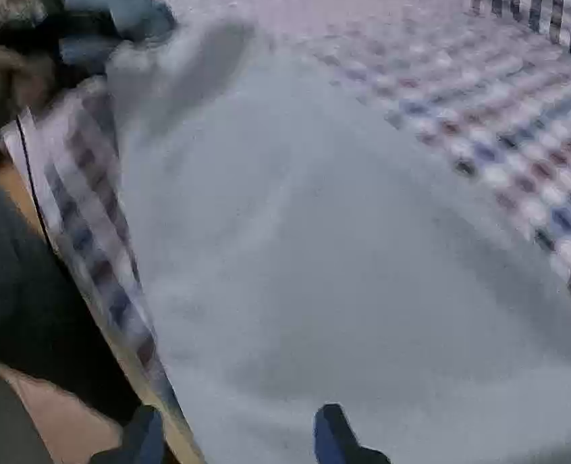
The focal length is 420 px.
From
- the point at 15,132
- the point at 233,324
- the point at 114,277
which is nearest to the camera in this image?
the point at 233,324

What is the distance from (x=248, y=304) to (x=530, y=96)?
515mm

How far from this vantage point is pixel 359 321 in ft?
0.84

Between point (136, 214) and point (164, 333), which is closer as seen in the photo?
point (164, 333)

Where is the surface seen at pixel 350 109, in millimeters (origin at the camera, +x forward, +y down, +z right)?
(418, -128, 68)

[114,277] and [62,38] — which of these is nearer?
[114,277]

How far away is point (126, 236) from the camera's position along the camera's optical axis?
1.160 feet

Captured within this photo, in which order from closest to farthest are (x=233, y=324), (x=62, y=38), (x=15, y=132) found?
1. (x=233, y=324)
2. (x=62, y=38)
3. (x=15, y=132)

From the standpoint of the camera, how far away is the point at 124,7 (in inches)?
22.79

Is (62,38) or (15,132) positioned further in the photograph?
(15,132)

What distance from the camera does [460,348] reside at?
0.788 ft

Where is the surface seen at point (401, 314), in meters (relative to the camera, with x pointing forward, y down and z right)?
(0.256, 0.050, 0.075)

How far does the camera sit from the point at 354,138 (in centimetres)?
37.6

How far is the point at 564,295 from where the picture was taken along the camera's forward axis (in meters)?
0.26

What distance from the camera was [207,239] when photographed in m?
0.31

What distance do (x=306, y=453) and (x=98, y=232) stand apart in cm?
28.4

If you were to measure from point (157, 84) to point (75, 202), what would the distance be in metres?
0.17

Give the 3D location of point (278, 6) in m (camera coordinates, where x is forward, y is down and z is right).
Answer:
(0.724, -0.440, -0.002)

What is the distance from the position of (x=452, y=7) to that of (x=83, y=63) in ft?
2.46

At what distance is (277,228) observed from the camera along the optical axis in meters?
0.31

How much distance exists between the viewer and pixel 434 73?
20.81 inches

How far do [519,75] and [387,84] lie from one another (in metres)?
0.26

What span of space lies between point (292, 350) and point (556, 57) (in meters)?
0.79
